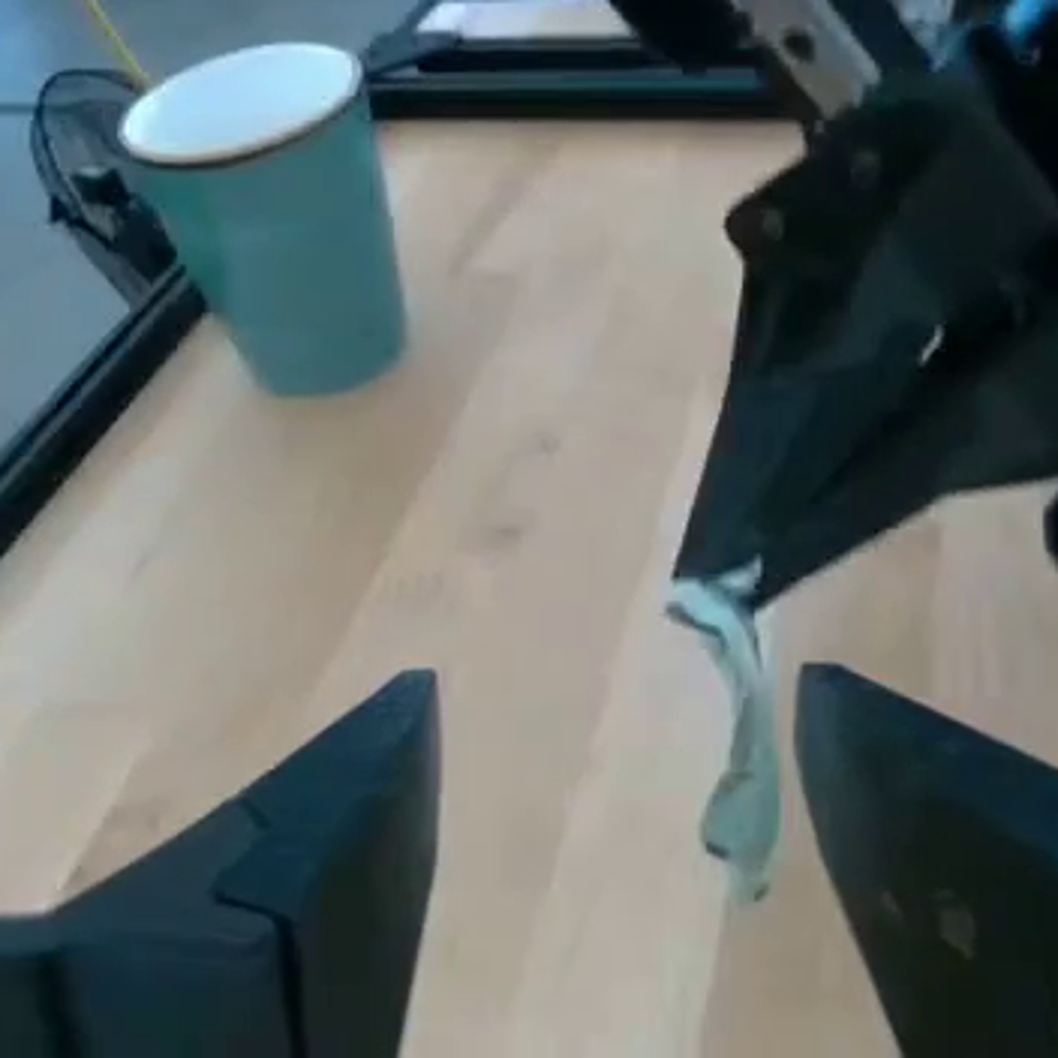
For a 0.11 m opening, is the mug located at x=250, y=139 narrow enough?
yes
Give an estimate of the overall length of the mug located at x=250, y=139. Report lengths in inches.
Probably 5.3 in.
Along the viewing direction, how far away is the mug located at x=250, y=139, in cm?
It's 33.3 cm away.
